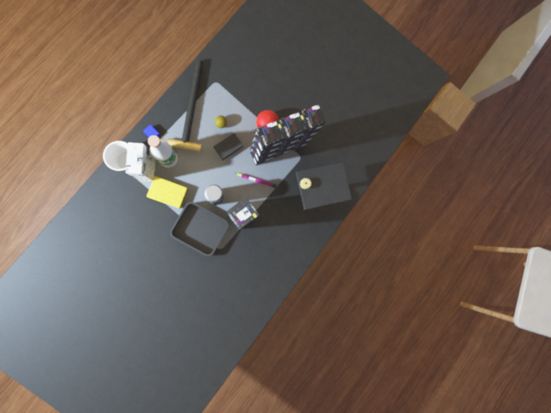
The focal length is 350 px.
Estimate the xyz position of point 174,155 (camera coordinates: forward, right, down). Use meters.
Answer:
(1.107, -0.320, -0.163)

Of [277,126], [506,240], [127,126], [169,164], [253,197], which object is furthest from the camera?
[506,240]

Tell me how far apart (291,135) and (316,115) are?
9.1cm

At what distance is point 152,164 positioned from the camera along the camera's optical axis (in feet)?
3.68

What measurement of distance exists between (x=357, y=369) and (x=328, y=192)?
1532mm

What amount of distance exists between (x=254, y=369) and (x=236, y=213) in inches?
56.61

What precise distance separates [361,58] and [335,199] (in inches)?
22.74

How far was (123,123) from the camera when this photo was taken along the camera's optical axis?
207.2cm

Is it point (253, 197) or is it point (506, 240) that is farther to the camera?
point (506, 240)

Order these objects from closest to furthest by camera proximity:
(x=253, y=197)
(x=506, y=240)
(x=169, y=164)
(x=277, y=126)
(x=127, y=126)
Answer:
1. (x=277, y=126)
2. (x=169, y=164)
3. (x=253, y=197)
4. (x=127, y=126)
5. (x=506, y=240)

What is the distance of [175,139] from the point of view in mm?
1176

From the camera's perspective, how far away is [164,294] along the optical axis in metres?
1.14

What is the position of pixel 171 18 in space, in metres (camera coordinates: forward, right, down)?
(2.155, -0.640, -1.159)

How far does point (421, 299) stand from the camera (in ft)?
7.34

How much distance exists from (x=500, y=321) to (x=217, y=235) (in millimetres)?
2123

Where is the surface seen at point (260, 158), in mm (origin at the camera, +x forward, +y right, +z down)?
(1106, -47, -152)

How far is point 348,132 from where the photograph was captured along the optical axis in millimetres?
1260

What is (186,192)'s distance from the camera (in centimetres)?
115.5

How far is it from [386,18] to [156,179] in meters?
2.04

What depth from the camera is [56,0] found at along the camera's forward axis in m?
2.07

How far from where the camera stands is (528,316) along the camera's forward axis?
1.82 meters

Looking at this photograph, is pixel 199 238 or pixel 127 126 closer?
pixel 199 238
